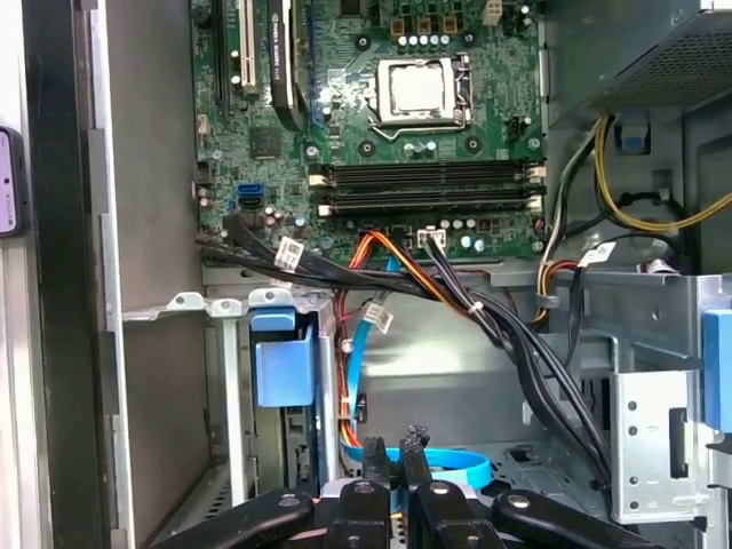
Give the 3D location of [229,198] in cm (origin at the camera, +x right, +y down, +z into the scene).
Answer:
(-9.6, -5.7, 31.8)

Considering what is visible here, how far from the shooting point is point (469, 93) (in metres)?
0.317

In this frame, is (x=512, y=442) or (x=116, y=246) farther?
(x=512, y=442)

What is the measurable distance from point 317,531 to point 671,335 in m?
0.174

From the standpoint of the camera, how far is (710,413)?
6.86 inches

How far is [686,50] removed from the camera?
215 millimetres

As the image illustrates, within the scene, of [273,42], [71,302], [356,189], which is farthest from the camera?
[356,189]

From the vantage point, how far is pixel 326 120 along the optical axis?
0.318 meters

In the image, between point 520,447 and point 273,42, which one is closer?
point 273,42

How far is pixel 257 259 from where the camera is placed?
265 mm

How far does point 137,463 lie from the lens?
217mm

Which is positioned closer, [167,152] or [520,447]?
[167,152]

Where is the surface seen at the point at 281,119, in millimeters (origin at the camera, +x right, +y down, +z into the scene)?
(-51, -97, 273)

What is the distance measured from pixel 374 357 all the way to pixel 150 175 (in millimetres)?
195

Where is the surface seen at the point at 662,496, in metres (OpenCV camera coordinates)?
(0.119, 0.087, 0.179)

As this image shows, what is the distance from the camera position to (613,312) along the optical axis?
23.9 cm

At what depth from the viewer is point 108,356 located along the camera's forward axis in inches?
6.66

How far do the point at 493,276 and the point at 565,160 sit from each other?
0.100m

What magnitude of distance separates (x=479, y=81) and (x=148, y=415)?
0.299m

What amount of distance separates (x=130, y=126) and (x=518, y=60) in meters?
0.257

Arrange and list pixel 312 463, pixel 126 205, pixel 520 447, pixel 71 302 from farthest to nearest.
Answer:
1. pixel 520 447
2. pixel 126 205
3. pixel 312 463
4. pixel 71 302

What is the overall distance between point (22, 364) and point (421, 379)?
30.2cm

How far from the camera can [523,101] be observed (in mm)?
319
